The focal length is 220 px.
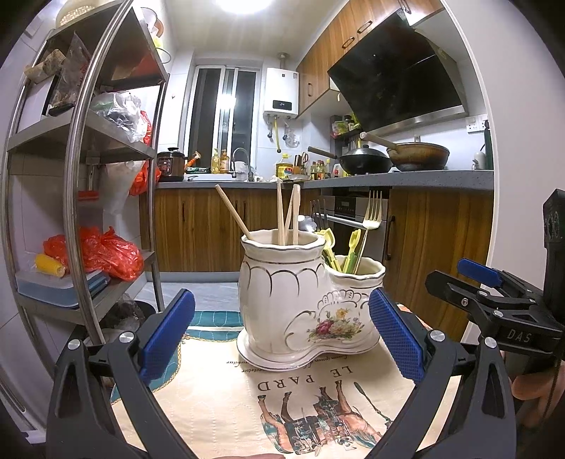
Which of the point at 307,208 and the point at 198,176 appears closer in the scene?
the point at 307,208

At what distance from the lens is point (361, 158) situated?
1132 mm

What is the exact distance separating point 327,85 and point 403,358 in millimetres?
1782

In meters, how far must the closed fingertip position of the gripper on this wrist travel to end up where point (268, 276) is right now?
0.058

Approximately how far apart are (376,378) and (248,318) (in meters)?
0.166

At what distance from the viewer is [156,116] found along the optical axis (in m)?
0.727

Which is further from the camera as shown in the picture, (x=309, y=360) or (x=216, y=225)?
(x=216, y=225)

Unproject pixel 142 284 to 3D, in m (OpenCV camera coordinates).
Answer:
(-1.077, 0.413, 1.427)

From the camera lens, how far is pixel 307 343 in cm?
20.8

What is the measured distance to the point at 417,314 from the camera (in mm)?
524

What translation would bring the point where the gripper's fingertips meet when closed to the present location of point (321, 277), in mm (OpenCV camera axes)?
(41, 9, 73)

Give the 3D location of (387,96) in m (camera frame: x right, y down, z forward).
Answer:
(0.670, -0.846, 1.044)

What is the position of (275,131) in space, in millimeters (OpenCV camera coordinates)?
(-44, -1040, 2087)

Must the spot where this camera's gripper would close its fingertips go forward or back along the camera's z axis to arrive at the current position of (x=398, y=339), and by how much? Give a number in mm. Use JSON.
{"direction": "back", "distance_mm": 55}

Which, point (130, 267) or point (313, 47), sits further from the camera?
point (313, 47)

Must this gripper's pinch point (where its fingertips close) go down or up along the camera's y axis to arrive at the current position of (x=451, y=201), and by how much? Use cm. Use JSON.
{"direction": "up", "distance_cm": 11.2}

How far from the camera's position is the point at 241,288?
0.683 ft

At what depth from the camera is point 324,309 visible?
202 mm

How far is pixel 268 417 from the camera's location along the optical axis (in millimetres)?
146

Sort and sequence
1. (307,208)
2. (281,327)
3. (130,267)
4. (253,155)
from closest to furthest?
(281,327) < (130,267) < (307,208) < (253,155)

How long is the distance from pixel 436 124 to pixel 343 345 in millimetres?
1294

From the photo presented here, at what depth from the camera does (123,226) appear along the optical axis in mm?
1140

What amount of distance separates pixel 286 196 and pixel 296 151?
0.757 meters

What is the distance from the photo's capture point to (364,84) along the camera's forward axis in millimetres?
1129

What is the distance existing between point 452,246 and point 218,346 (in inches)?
21.94

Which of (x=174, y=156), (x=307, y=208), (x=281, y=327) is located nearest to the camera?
(x=281, y=327)

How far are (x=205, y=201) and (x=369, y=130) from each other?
1339 millimetres
